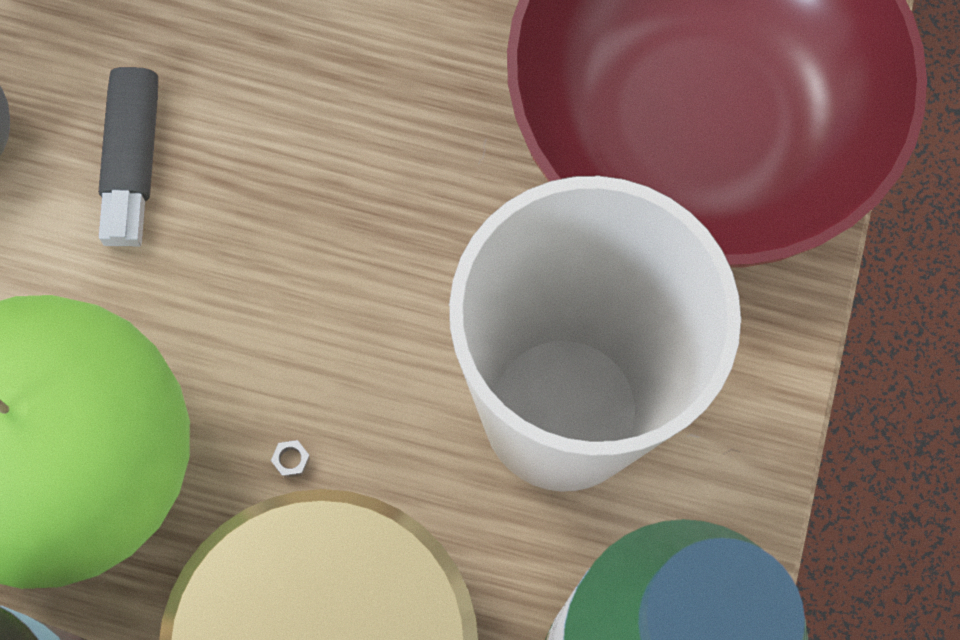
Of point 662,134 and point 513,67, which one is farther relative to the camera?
point 662,134

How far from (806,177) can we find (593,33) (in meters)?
0.08

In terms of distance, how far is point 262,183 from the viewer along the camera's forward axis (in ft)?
1.56

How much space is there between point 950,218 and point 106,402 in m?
0.98

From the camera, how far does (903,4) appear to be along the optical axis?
0.46m

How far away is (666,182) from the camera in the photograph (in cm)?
47.6

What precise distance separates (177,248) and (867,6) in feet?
0.74

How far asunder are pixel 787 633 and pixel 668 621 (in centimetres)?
2.3

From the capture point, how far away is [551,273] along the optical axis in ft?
1.35

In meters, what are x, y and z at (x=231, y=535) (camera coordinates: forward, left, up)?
(0.410, 0.067, -0.058)

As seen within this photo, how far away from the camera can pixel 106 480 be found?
0.39 m

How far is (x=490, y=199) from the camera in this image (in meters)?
0.48

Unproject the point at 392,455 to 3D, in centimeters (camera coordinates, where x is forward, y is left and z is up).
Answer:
(45.3, 2.6, -4.0)

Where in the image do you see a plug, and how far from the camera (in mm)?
(127, 154), 466 mm

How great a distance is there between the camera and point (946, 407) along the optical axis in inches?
46.88

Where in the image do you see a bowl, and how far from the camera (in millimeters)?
(726, 107), 483 millimeters

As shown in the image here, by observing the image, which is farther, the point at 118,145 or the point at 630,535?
the point at 118,145

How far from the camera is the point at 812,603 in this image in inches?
45.07

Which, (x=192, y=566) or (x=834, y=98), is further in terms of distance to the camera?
(x=834, y=98)
